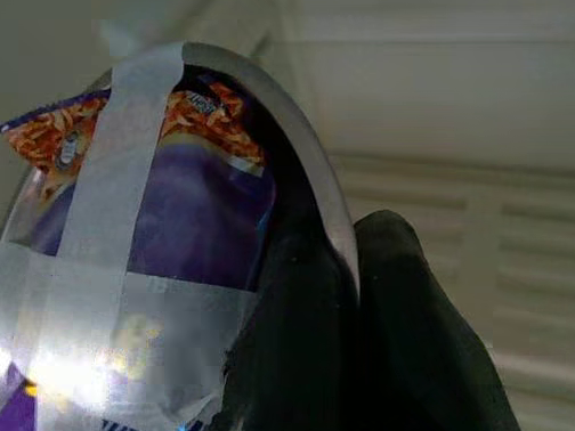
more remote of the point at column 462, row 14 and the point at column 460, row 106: the point at column 460, row 106
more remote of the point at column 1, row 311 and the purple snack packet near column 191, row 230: the point at column 1, row 311
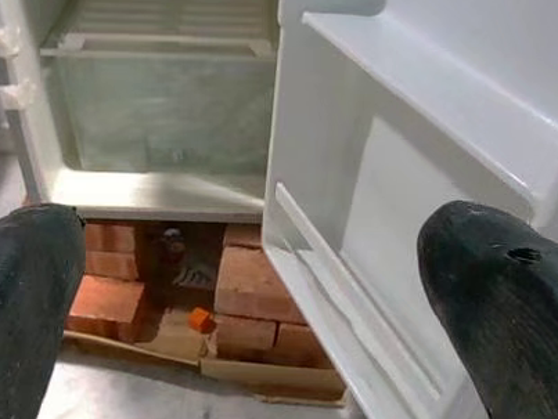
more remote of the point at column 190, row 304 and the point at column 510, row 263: the point at column 190, row 304
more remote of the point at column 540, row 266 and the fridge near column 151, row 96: the fridge near column 151, row 96
